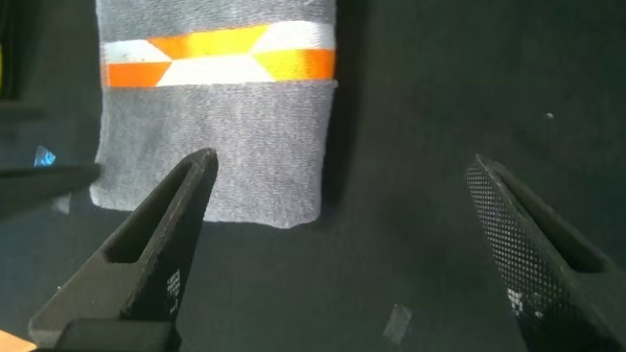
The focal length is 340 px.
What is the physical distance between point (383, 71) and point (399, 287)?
0.154 meters

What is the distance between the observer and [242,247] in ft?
0.897

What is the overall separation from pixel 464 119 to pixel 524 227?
0.142m

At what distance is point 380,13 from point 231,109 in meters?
0.114

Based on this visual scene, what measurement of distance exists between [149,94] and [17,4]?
17.2cm

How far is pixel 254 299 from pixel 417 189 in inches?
6.27

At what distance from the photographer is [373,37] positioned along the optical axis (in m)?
0.221

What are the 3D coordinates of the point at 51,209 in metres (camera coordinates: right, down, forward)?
(-0.250, 0.032, 0.321)

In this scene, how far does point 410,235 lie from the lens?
239 millimetres

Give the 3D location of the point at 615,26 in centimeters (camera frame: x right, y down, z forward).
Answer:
(17.0, -8.4, 19.0)

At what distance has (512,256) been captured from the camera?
9.5cm

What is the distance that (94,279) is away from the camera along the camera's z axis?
0.239ft

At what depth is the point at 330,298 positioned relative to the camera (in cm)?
26.3

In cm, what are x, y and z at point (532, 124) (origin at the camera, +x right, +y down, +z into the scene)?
(13.5, -3.2, 20.8)

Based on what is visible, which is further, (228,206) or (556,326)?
(228,206)

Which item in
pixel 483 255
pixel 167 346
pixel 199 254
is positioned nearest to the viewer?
pixel 167 346

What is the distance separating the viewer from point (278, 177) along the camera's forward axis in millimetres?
211

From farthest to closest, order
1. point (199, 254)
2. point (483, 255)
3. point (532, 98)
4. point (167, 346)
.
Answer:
point (199, 254)
point (483, 255)
point (532, 98)
point (167, 346)

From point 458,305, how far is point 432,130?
0.414 ft

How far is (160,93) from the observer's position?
0.231 metres

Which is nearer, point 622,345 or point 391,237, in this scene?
point 622,345

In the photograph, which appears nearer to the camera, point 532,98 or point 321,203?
point 532,98

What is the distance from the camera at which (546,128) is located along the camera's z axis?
0.207m
